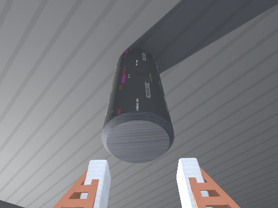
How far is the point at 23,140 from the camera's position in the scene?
311 millimetres

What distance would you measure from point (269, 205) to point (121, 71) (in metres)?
0.574

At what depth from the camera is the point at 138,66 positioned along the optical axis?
6.64 inches

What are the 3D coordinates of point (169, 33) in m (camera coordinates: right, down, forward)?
(0.036, -0.085, 0.209)

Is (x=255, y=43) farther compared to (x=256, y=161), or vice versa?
(x=256, y=161)

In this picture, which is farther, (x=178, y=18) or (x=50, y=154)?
(x=50, y=154)

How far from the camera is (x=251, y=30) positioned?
0.685 ft

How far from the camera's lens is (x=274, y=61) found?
0.232 metres

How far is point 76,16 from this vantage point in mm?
197

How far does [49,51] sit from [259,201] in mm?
592

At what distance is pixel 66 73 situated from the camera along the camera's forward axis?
0.778 feet

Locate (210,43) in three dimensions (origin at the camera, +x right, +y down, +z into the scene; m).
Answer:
(0.089, -0.076, 0.216)

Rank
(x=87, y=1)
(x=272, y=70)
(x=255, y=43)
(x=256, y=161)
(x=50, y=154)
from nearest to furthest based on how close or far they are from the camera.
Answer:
(x=87, y=1) < (x=255, y=43) < (x=272, y=70) < (x=50, y=154) < (x=256, y=161)

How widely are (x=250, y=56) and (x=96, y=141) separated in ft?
0.894

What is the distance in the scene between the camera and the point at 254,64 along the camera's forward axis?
0.767 feet

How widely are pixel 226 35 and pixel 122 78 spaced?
0.476 feet

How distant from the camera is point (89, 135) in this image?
30.7 centimetres

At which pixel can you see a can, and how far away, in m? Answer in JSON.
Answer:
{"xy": [137, 110], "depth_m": 0.113}
